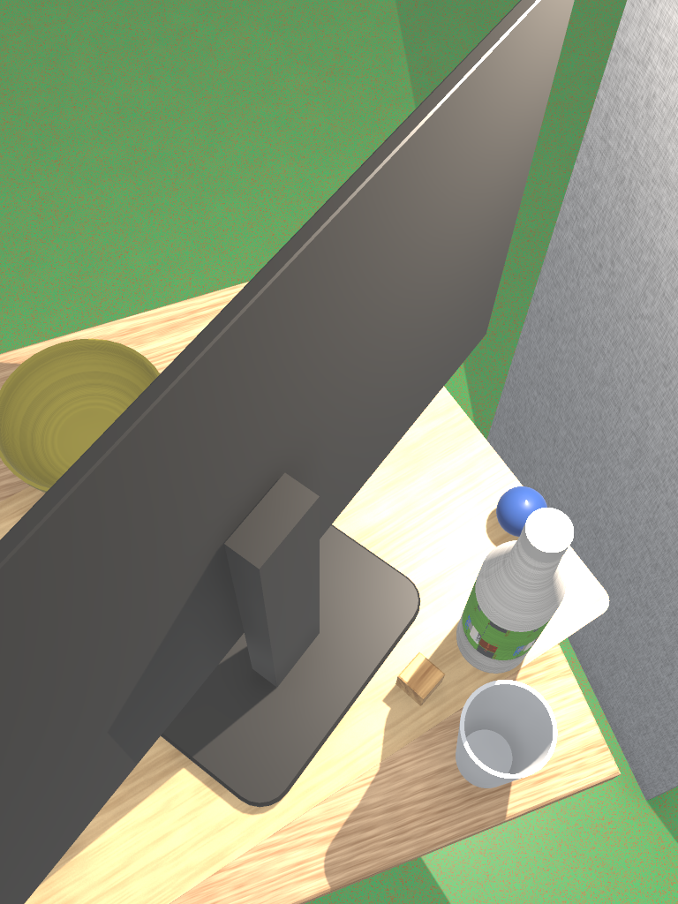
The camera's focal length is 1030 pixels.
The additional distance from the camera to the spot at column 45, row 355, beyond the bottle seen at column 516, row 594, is 21.3 centimeters.
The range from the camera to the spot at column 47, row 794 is 56.5 centimeters.
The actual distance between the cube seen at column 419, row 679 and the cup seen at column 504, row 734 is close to 7.8 centimeters.
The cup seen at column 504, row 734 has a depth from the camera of 79.4 centimeters.
